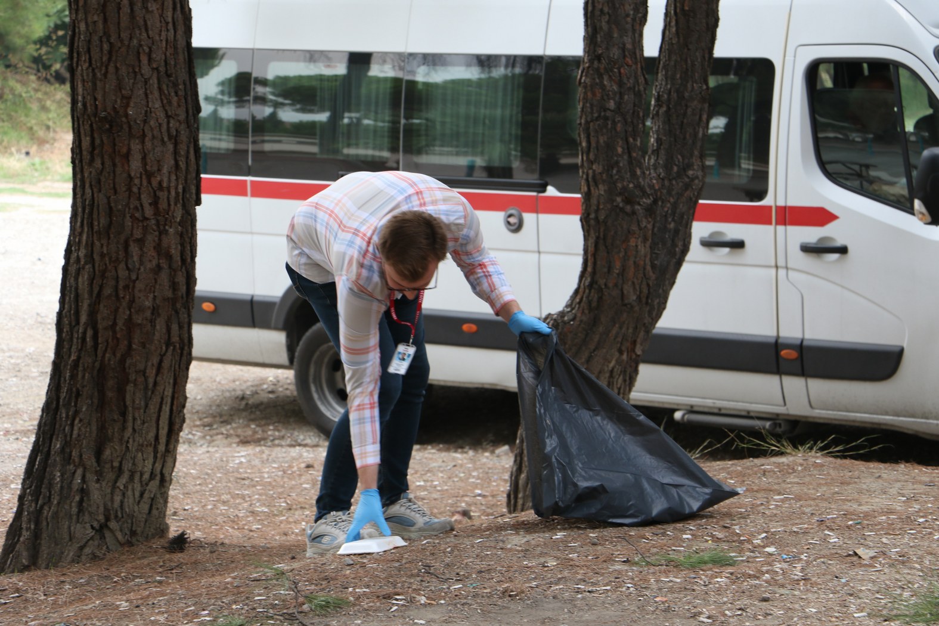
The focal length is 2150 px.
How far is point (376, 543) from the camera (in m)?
7.117
